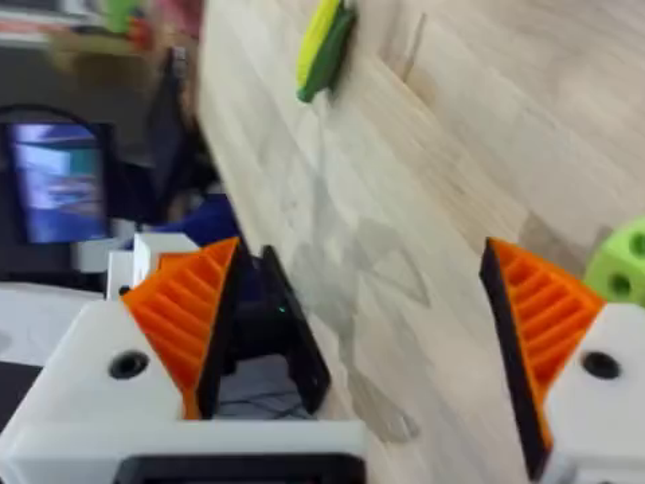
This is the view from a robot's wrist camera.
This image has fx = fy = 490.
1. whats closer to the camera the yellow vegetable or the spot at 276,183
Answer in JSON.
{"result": "yellow vegetable"}
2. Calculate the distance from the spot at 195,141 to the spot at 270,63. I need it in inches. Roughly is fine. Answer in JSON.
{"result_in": 19}
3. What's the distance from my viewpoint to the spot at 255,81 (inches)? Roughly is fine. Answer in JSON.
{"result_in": 25}
